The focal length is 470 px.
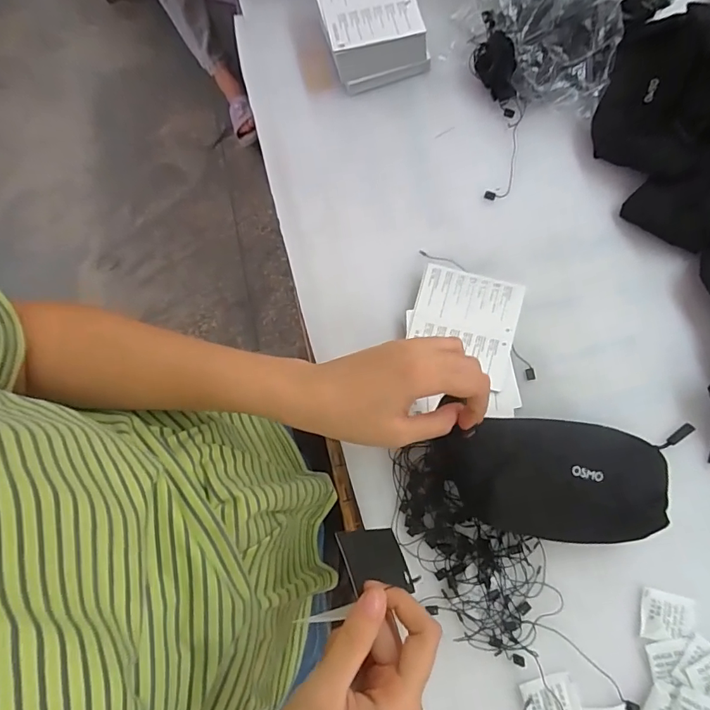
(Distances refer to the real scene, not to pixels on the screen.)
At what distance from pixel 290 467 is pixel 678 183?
1.437 ft

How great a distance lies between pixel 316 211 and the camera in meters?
0.492

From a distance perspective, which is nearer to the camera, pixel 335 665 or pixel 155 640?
pixel 335 665

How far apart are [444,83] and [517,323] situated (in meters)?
0.266

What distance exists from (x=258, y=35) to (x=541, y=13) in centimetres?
29.7

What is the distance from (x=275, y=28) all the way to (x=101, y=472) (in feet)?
1.695

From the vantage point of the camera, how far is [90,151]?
160.8 centimetres

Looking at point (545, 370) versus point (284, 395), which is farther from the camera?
point (545, 370)

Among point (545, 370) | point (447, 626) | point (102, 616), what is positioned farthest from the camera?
point (545, 370)

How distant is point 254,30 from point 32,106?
4.910 feet

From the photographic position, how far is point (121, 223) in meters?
1.470

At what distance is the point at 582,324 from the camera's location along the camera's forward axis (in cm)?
42.5

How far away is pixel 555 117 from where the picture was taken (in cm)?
46.5

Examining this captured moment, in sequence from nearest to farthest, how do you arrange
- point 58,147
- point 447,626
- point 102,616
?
point 102,616 → point 447,626 → point 58,147

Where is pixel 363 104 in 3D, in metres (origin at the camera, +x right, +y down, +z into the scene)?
(0.012, -0.254, 0.514)

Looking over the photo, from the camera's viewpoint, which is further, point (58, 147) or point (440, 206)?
point (58, 147)

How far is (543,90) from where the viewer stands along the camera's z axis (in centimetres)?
45.9

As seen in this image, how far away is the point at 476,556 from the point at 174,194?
1.400 m

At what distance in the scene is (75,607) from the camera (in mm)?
221

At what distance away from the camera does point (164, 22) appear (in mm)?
1563

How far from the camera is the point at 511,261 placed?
0.443 meters

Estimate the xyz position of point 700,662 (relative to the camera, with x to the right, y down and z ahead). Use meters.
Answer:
(0.270, 0.240, 0.326)

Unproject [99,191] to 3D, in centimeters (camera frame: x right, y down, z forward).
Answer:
(-76.7, -48.6, 157.5)
